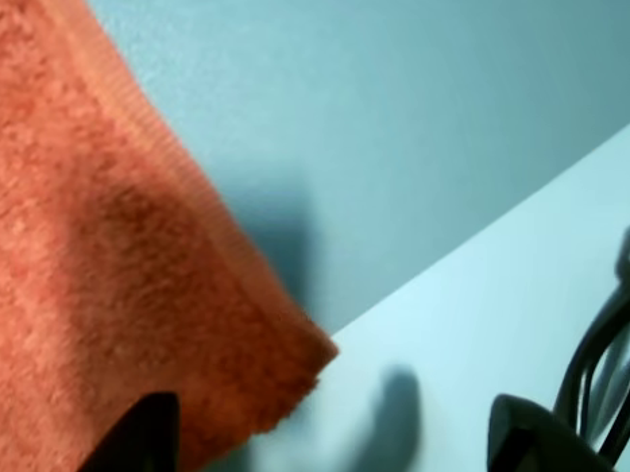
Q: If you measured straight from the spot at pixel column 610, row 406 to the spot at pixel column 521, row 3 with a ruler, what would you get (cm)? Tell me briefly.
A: Estimated: 8.9 centimetres.
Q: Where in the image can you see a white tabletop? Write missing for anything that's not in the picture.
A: column 431, row 376
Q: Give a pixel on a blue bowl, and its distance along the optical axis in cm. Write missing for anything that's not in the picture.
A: missing
